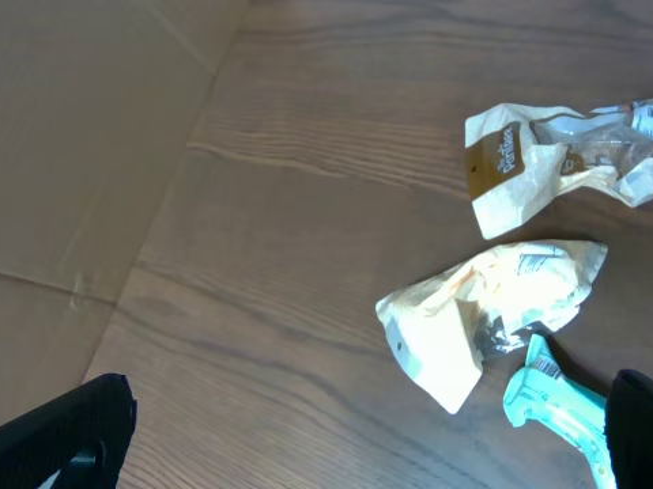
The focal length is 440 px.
[request] How far back from the lens is point (540, 120)? (in metres) Just the number.
[reply] 0.439
[request] What's the distance between point (644, 158) and point (193, 146)? (in metres) Just the number.
[reply] 0.574
[request] How much is the distance from point (237, 42) to point (572, 98)? (in metres) Just the number.
[reply] 0.508
[request] What's the z-distance of point (644, 158) from the camera? (in metres) Just the number.
[reply] 0.354
